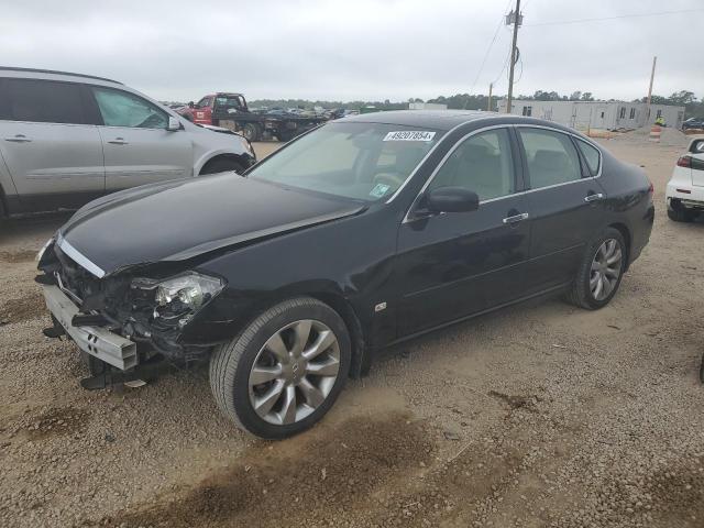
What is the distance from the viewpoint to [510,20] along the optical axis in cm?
2864

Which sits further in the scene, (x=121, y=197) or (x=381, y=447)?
(x=121, y=197)

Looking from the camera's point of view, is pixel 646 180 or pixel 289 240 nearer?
pixel 289 240

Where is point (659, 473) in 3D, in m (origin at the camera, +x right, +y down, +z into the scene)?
(1.48, 1.01, 2.67)

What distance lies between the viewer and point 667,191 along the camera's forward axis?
26.7ft

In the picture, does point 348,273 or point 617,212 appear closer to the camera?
point 348,273

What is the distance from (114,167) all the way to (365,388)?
188 inches

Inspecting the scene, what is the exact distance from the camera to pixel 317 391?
2.89m

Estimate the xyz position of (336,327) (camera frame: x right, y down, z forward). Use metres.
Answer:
(-0.08, 0.33, 2.85)

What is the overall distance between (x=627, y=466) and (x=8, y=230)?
7.08m

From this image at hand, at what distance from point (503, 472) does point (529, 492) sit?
16cm

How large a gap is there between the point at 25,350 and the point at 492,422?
2.98 m

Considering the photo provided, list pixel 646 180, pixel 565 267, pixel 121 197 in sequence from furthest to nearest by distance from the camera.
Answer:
pixel 646 180, pixel 565 267, pixel 121 197

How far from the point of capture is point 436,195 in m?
3.14

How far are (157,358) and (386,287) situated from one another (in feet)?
4.07

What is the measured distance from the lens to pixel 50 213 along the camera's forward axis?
6398 mm

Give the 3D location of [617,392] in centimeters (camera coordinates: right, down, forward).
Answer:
(164, 79, 343)

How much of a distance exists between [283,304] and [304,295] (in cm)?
13

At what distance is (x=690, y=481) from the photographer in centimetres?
262

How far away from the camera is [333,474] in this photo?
260 centimetres

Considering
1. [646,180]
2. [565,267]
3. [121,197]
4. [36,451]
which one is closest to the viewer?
[36,451]

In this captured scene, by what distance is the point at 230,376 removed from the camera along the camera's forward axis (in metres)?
2.55

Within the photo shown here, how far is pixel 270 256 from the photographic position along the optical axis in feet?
8.64
